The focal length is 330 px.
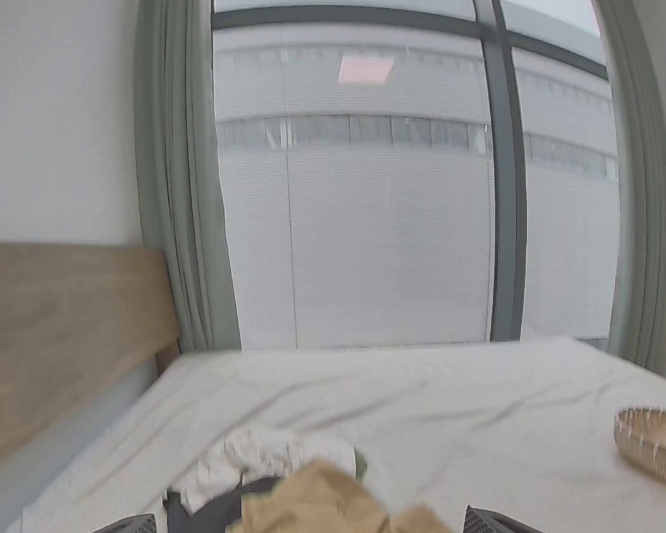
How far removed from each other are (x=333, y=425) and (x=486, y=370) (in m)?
0.664

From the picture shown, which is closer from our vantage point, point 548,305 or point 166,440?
point 166,440

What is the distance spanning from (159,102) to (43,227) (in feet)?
2.821

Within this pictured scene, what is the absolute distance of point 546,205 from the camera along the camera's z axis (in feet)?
5.155

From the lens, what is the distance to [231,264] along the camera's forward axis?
150.1 centimetres

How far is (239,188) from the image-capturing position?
1.516m

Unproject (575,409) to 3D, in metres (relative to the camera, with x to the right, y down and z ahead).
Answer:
(0.692, 0.352, 0.741)

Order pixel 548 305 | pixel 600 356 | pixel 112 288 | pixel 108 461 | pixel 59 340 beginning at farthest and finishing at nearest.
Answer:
pixel 548 305, pixel 600 356, pixel 112 288, pixel 59 340, pixel 108 461

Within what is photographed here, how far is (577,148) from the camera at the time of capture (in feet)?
5.200

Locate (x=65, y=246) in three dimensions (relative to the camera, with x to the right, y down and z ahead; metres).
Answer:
(-0.658, -0.088, 0.678)

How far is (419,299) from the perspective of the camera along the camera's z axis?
62.78 inches

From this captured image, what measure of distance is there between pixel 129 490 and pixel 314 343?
113.7cm

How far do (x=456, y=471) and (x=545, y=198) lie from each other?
5.072ft

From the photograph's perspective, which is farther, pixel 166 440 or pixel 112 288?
pixel 112 288

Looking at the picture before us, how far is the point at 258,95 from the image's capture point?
5.009ft

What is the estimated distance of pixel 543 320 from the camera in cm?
157.4

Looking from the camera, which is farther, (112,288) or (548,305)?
(548,305)

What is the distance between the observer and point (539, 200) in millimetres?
1567

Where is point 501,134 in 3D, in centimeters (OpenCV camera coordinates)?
(84.7, -70.1, 159.2)

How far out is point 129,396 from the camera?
3.009 feet

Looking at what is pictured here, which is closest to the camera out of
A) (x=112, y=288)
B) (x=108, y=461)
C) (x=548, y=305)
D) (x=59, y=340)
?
(x=108, y=461)

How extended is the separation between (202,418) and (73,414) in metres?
0.343

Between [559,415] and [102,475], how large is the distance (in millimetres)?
1101
